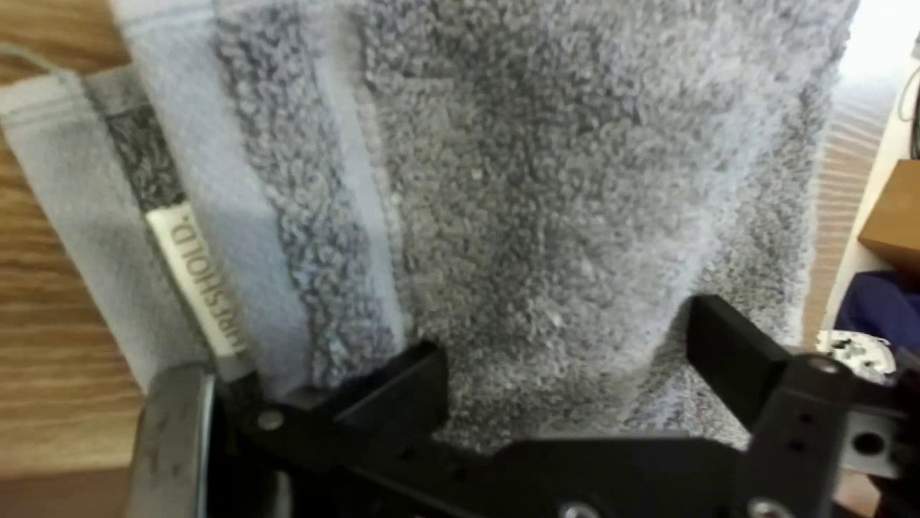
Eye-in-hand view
<question>Would a person carrying the white tag over to the towel at 484,173 have to move it toward the right or the left side of the photo? Format: JSON</question>
<answer>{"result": "right"}</answer>
<question>If the towel at 484,173 is your reference, is the white tag up or down in this image? Format: JSON</question>
<answer>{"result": "down"}</answer>
